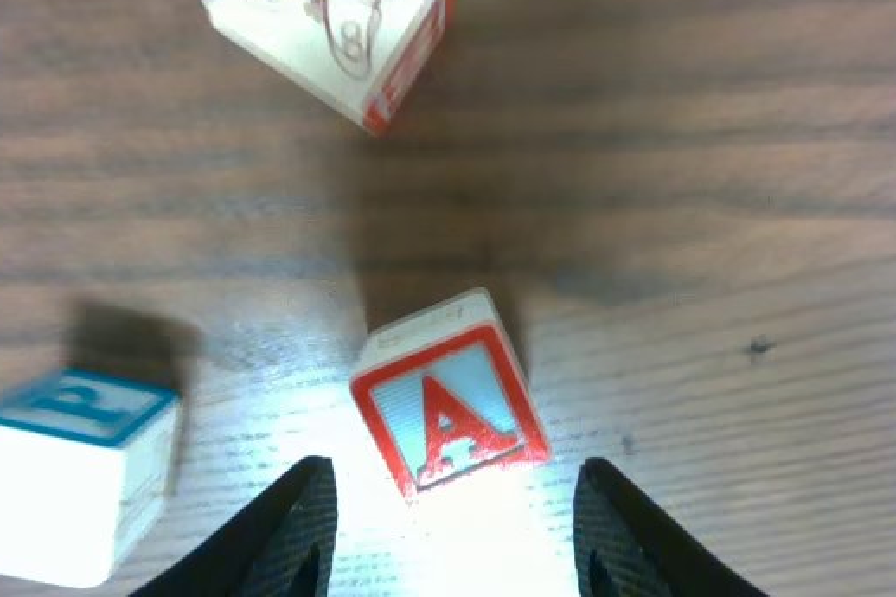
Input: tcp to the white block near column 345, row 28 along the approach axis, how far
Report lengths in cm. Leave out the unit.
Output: 2.9
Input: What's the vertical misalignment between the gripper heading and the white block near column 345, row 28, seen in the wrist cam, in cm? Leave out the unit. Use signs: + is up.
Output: 7.0
